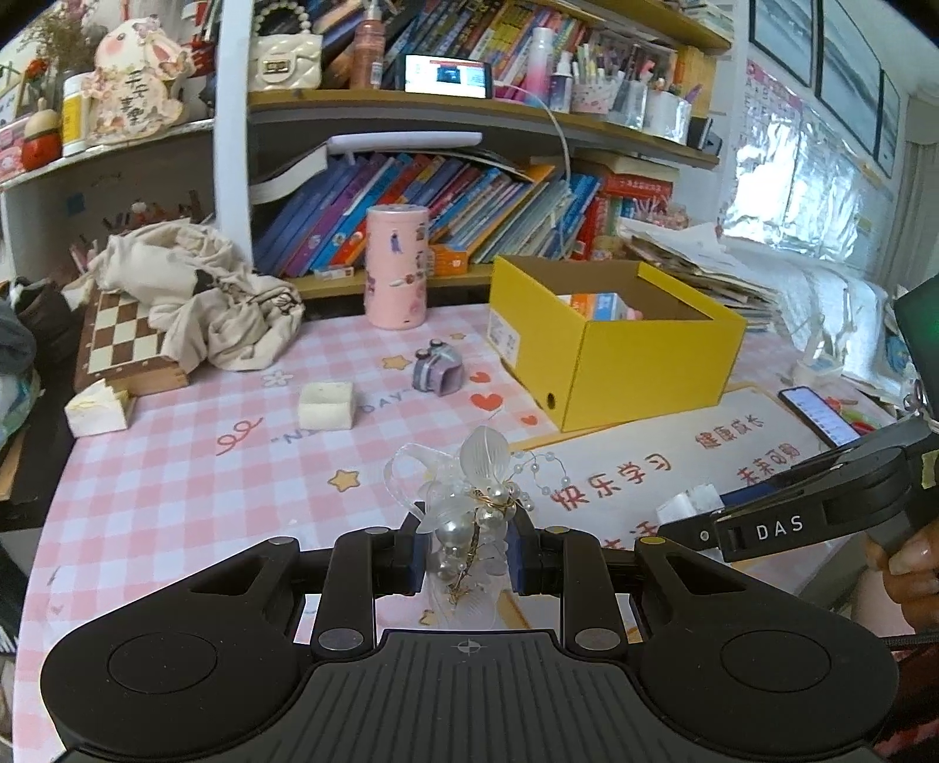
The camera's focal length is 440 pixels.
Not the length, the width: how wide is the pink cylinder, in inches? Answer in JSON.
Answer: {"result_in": 3.2}
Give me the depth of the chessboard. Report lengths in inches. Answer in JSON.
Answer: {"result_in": 15.0}
